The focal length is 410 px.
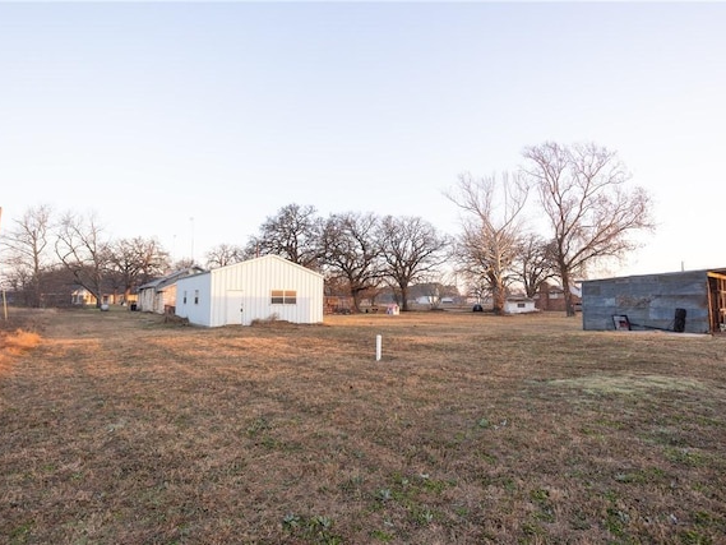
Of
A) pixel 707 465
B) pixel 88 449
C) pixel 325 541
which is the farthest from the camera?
pixel 88 449

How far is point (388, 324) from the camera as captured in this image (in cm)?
2413

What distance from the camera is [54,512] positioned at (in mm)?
3164

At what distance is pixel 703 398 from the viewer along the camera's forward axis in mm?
5868

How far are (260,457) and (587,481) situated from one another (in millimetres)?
3048

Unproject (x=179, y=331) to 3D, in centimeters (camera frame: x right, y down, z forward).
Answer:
(-856, 276, 1928)

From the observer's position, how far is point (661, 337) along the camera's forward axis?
12902mm

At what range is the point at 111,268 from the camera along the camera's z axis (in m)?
53.5

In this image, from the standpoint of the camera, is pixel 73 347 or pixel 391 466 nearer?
pixel 391 466

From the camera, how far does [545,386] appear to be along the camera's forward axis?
7072 mm

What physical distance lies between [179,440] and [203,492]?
142cm

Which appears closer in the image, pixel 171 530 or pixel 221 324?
pixel 171 530

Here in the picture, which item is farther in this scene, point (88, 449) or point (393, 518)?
point (88, 449)

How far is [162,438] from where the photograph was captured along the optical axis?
15.5 ft

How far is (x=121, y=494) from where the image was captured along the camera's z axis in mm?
3421

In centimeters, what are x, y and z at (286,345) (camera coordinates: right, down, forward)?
(-258, 248, 1386)

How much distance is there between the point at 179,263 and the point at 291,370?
6639cm

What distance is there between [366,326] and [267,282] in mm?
6084

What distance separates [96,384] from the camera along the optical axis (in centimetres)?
766

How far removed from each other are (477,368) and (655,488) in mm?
5687

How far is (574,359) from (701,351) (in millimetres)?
3339

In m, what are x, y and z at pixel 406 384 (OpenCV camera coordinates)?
(0.80, 2.06, 7.37)

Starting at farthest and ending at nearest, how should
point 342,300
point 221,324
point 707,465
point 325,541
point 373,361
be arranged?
point 342,300 > point 221,324 > point 373,361 > point 707,465 > point 325,541
